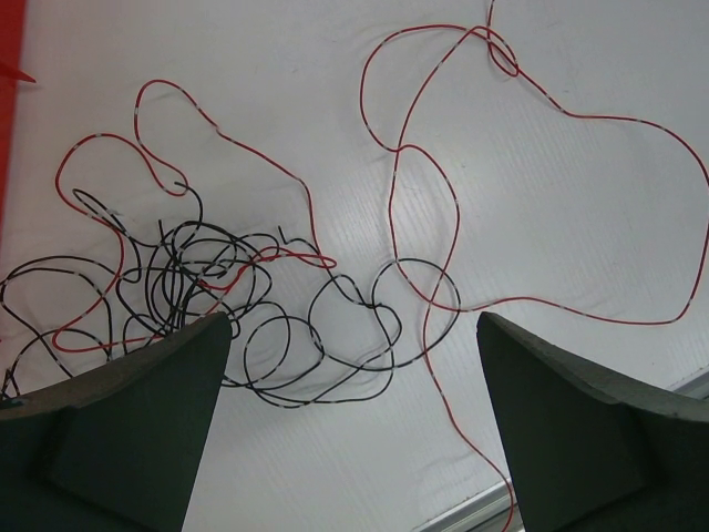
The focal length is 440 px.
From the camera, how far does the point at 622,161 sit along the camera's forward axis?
0.952ft

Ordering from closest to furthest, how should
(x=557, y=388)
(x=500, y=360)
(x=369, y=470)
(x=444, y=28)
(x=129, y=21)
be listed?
(x=557, y=388)
(x=500, y=360)
(x=129, y=21)
(x=444, y=28)
(x=369, y=470)

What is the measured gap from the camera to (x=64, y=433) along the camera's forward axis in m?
0.066

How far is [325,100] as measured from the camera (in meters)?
0.260

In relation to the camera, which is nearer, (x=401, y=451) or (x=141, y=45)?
(x=141, y=45)

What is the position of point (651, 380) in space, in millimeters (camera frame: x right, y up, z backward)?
(212, -78, -310)

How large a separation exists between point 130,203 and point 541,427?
0.798 ft

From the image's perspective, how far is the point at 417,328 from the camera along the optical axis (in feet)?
0.923

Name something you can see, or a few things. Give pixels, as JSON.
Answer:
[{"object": "long red cable", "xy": [562, 112]}]

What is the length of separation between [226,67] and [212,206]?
81 millimetres

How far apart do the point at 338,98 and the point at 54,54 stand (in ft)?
0.522

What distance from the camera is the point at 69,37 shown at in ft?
0.785

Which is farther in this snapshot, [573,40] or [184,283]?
[573,40]

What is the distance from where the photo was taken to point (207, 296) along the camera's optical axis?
0.855ft

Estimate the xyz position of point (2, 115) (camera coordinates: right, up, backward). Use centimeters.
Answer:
(-19.1, 8.5, -23.2)

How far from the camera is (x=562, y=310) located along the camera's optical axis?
294 mm

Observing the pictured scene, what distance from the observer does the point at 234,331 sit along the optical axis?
266mm

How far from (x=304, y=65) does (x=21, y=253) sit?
0.642 feet
